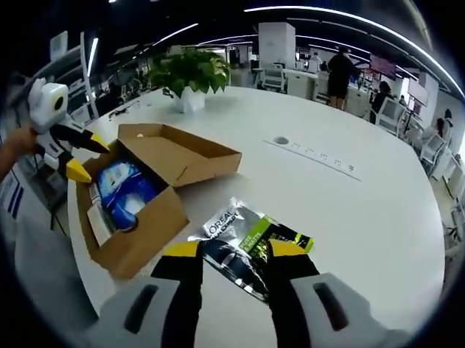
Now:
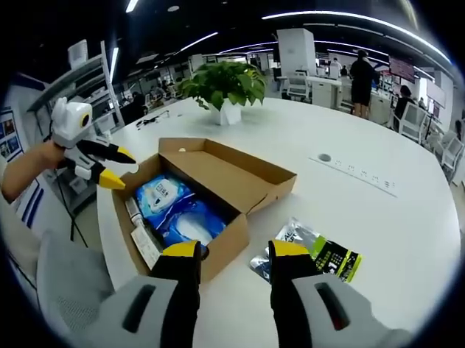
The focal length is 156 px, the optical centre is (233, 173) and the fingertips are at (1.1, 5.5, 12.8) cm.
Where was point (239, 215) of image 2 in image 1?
[167, 188]
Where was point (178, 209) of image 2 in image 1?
[126, 188]
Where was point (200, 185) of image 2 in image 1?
[144, 164]
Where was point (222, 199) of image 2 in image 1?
[157, 174]
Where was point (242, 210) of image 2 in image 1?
[169, 183]
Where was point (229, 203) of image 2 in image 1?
[162, 178]
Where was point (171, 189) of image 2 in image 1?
[124, 171]
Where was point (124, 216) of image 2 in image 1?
[85, 199]
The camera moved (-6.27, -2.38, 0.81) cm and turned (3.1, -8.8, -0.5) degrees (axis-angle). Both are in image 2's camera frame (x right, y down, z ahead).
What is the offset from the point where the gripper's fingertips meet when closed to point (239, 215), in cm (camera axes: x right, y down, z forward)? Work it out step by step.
In image 1: (167, 188)
Lens distortion: too large to triangulate
Depth ≈ 18.6 cm
Right of the camera ≈ 0.7 cm
Down from the camera ≈ 5.2 cm
From the fingertips = (right, down, depth) − fingertips = (0.7, 5.2, 18.6) − (1.1, 5.5, 12.8) = (-0.4, -0.3, 5.8) cm
Between the fingers? no
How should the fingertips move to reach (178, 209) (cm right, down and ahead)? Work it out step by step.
In image 1: (126, 188)
Lens distortion: too large to triangulate
Depth ≈ 25.7 cm
Right of the camera ≈ -9.8 cm
Down from the camera ≈ 6.4 cm
From the fingertips = (right, down, depth) − fingertips = (-9.8, 6.4, 25.7) − (1.1, 5.5, 12.8) = (-10.9, 0.9, 12.9) cm
Between the fingers? no
